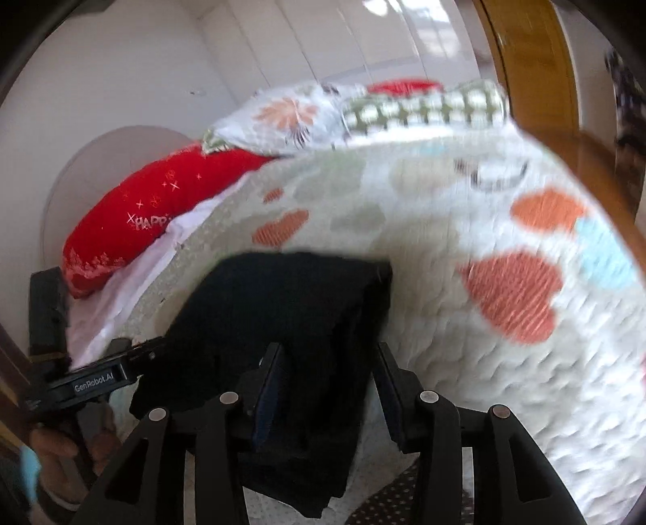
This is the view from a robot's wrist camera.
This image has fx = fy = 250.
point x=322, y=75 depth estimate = 147.3 cm.
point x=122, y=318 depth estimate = 38.8 cm.
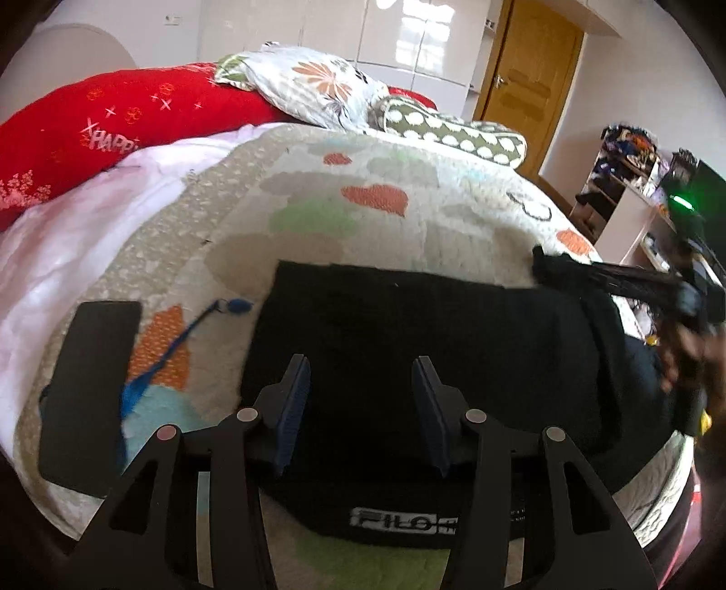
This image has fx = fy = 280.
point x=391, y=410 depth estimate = 14.6 cm.
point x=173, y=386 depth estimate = 14.6 cm.
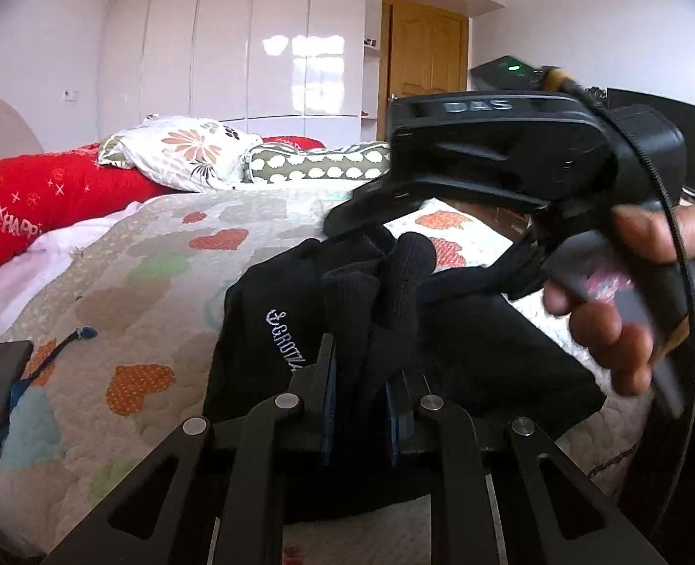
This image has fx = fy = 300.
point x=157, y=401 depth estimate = 16.7 cm.
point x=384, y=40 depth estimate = 218.8 cm.
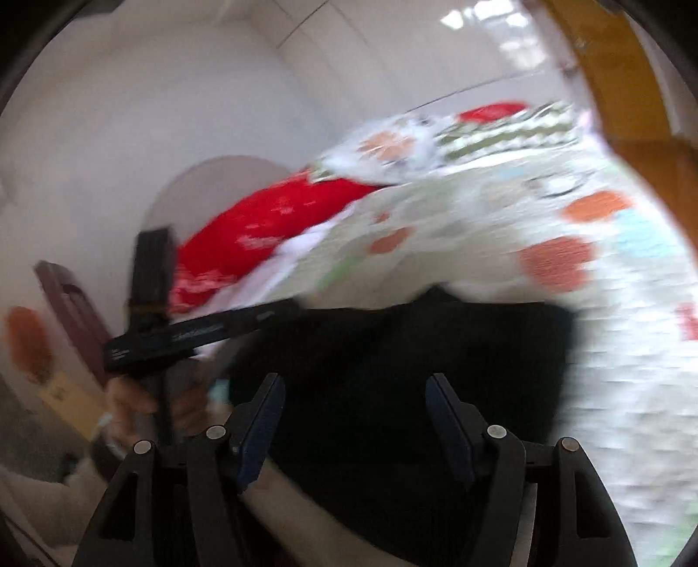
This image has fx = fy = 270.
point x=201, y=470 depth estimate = 5.4 cm.
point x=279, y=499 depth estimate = 18.8 cm.
